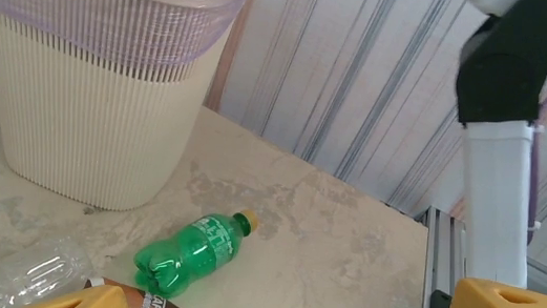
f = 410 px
Q: Horizontal direction for moving the beige bin at pixel x=105, y=47 to the bottle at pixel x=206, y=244? (left/right)
A: right
Q: To get to the bottle, what vertical direction in the photo does the beige bin at pixel x=105, y=47 need to move in?
A: down
